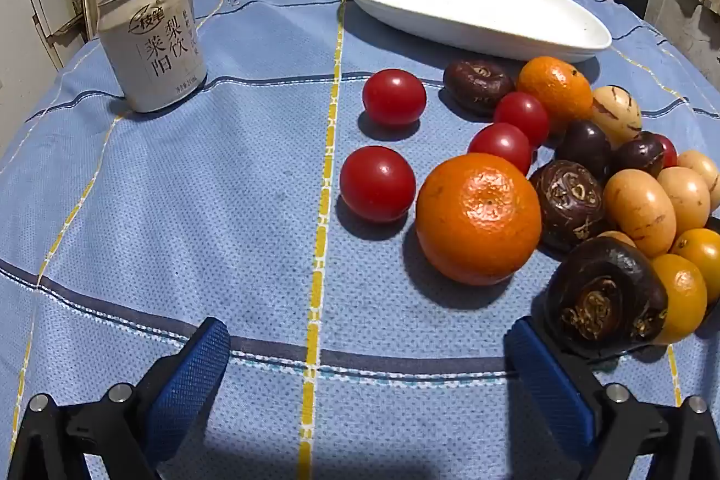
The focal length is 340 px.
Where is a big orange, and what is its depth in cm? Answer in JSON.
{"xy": [478, 211], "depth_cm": 9.9}
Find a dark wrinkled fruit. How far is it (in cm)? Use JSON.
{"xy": [607, 296], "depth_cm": 8.8}
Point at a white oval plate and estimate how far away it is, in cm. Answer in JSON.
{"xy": [466, 6], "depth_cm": 27.9}
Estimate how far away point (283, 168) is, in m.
0.156
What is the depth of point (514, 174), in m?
0.105
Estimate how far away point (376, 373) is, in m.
0.105
